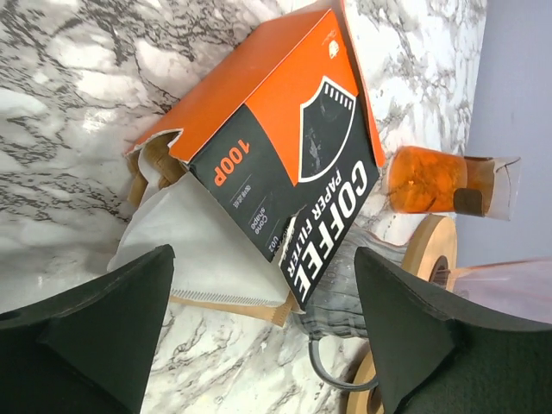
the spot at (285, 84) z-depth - 0.17 m
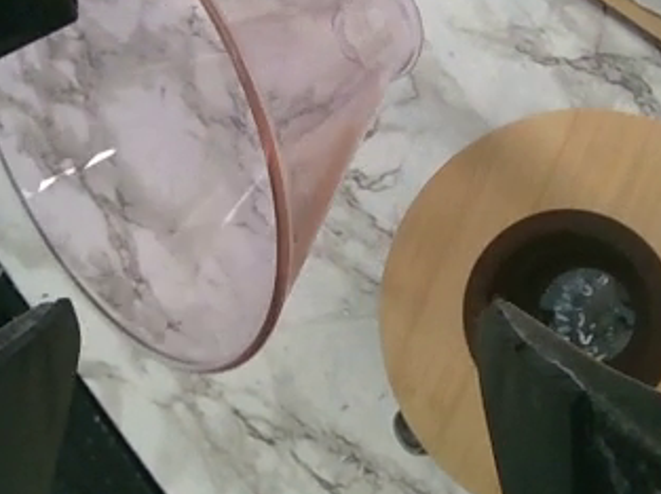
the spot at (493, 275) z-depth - 0.25 m
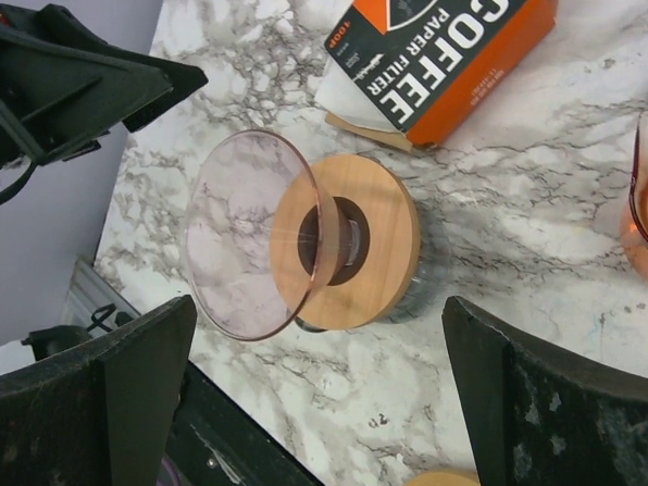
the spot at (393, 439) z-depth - 0.37 m
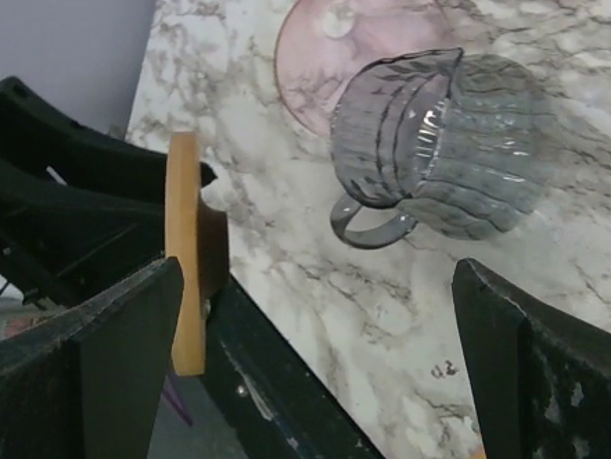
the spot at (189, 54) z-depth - 0.63 m
